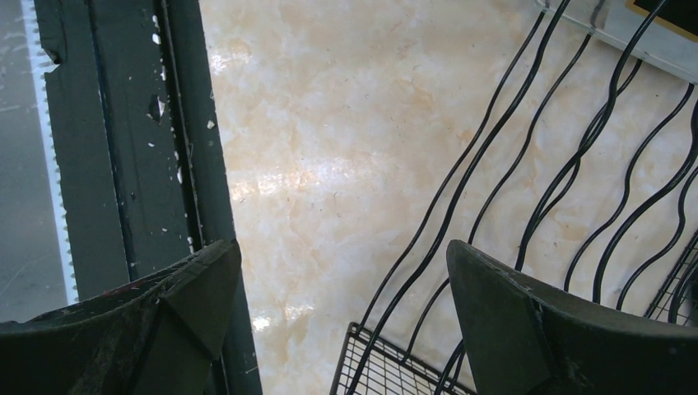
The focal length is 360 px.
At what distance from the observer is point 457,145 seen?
29.1 centimetres

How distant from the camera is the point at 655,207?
27.4cm

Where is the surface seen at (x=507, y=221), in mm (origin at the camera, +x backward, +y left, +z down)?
(-287, -128, 18)

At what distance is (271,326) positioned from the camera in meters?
0.309

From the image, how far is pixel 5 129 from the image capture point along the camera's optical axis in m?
0.329

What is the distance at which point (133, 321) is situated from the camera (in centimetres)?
7.6

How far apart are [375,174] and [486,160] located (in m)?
0.091

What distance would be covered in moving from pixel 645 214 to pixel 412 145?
189 mm

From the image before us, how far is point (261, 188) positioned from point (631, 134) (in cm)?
30.3

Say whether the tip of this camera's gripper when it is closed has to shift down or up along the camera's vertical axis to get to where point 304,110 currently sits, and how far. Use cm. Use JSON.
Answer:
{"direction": "up", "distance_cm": 9.7}

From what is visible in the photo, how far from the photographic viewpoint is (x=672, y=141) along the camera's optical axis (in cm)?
27.3

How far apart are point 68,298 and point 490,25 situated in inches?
17.41

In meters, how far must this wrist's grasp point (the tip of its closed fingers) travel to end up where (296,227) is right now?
0.163

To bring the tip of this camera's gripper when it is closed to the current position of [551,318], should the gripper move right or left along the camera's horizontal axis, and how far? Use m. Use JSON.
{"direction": "right", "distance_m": 0.046}

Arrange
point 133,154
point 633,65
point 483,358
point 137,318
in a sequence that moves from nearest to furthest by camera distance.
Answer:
point 137,318, point 483,358, point 633,65, point 133,154

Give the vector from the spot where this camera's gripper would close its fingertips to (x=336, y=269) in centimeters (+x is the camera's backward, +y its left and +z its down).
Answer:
(-15.3, 0.7, 3.8)

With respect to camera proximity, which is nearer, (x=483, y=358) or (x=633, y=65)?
(x=483, y=358)

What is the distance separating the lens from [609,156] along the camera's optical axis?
278mm

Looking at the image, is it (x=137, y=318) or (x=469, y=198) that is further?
(x=469, y=198)

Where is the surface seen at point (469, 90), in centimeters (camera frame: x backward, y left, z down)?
(-29.0, -9.8, -9.0)

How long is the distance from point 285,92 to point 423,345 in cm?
24.4

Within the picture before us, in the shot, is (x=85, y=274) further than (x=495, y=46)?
Yes

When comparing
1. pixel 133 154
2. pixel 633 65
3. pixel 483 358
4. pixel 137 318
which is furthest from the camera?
pixel 133 154

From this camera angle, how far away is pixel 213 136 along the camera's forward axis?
0.317 m

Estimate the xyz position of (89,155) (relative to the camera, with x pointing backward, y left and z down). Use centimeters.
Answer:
(-32.0, 23.6, -4.1)

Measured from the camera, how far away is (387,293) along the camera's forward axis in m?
0.297

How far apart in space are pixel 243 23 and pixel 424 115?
179 millimetres
